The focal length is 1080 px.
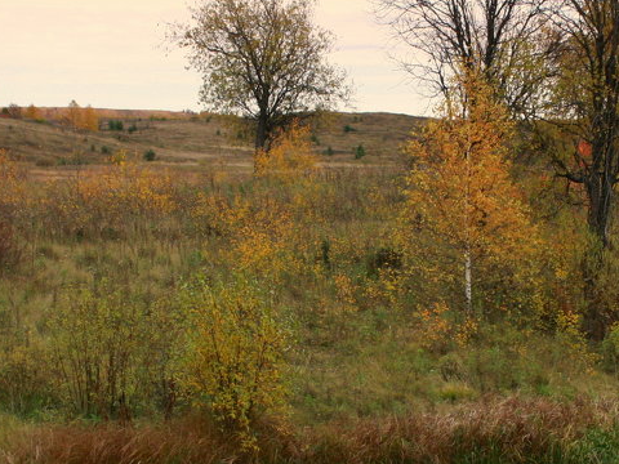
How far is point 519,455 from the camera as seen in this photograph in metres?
17.4

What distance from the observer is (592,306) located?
80.8ft

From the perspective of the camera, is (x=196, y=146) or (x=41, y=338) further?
(x=196, y=146)

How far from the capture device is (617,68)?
2780 centimetres

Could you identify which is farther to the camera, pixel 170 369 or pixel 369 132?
pixel 369 132

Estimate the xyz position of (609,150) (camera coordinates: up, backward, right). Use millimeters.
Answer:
(2112, -27706, 7761)

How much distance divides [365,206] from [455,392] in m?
14.7

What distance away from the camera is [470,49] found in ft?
106

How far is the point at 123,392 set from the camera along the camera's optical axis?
1791 cm

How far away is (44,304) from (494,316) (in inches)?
398

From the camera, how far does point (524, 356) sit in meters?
22.4

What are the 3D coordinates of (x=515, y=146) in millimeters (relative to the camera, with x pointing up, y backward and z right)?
(2195, -27589, 5289)

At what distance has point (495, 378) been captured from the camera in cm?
2139

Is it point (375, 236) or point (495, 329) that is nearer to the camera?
point (495, 329)

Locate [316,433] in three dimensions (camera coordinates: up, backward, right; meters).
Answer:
(-3.17, -16.83, 0.11)

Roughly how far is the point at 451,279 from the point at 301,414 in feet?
23.8

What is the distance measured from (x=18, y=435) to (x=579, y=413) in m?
9.19

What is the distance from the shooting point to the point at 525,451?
17445 mm

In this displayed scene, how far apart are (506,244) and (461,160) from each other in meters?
2.13

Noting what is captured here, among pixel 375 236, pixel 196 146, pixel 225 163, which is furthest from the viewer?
pixel 196 146

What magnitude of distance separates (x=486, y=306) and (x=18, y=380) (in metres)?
11.2

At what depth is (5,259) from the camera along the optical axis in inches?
1008

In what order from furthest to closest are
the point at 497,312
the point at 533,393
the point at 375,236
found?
the point at 375,236 > the point at 497,312 > the point at 533,393
